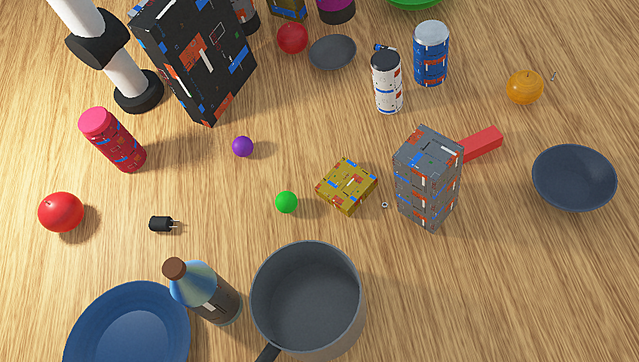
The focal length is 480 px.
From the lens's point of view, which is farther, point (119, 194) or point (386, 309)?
point (119, 194)

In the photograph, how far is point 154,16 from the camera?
31.70 inches

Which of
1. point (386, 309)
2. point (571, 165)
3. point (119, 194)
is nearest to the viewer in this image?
point (386, 309)

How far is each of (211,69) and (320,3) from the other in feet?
0.99

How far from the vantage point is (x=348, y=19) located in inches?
43.52

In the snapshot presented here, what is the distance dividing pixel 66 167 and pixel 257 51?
495mm

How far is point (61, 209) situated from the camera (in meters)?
0.91

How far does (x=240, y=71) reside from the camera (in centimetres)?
104.2

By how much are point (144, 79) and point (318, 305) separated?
0.64 metres

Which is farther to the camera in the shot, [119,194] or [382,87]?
[119,194]

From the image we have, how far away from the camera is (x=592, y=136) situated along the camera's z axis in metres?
0.85

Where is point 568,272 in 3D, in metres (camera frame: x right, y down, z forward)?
(0.386, 0.142, 0.741)

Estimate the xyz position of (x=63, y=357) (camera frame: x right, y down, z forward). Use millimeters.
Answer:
(-430, 297, 804)

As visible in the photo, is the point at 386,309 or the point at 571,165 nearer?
the point at 386,309

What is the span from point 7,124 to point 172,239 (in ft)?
1.92

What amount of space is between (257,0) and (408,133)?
56.4 centimetres

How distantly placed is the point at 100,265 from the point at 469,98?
2.554 feet

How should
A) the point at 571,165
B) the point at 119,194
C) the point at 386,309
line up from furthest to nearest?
1. the point at 119,194
2. the point at 571,165
3. the point at 386,309

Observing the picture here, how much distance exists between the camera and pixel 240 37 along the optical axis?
3.289 feet

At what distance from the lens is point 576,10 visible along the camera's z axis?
3.268ft

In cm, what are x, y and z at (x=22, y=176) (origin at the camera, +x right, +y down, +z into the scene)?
(-65.7, -0.9, 105.7)

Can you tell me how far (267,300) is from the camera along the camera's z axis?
79.0 cm

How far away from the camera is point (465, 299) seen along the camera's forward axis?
75.0cm
